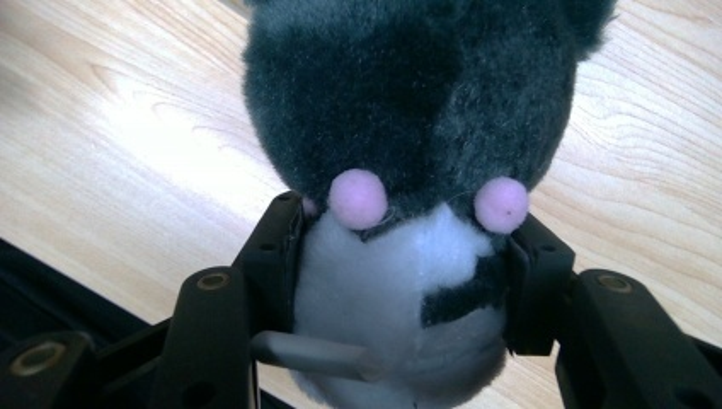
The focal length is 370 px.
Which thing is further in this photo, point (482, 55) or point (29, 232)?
point (29, 232)

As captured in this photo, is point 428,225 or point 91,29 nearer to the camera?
point 428,225

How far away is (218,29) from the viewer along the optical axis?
9.15 inches

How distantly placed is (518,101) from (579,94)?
20.6 cm

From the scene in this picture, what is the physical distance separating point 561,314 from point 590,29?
0.06m

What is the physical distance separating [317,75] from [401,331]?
0.05 metres

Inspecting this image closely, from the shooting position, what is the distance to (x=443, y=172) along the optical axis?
66 mm

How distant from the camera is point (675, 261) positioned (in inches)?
9.75

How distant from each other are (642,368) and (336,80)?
0.06 metres

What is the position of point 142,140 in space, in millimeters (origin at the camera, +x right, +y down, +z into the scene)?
(-146, -42, 246)

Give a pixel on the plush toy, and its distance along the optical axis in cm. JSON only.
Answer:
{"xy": [409, 171], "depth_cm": 6.6}

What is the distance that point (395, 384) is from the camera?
7.0 cm

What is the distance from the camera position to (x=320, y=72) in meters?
0.07

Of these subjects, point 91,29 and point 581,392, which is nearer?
point 581,392

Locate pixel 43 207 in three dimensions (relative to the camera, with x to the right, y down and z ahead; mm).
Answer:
(-220, 2, 255)

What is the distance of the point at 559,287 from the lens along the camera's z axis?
7.4cm

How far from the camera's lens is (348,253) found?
0.07 m

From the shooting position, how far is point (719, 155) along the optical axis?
23.5 centimetres
